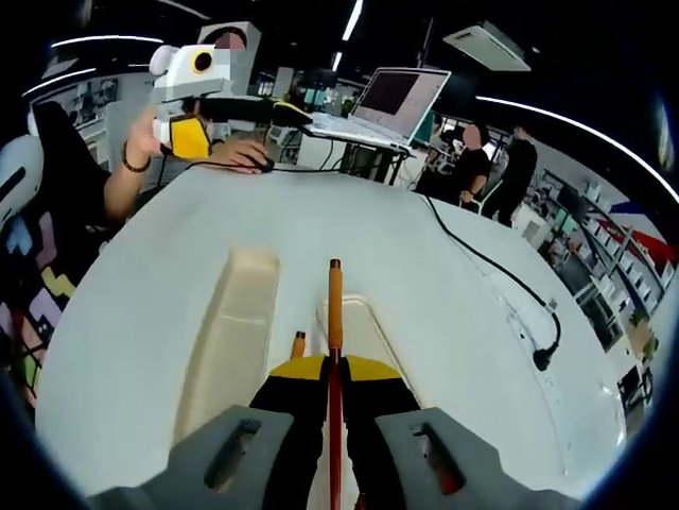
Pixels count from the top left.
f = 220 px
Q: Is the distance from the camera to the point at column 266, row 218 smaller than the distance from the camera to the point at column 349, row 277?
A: no
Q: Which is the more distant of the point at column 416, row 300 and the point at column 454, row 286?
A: the point at column 454, row 286
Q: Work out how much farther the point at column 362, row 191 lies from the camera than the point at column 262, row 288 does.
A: 0.279 m
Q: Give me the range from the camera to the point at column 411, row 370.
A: 0.172 m
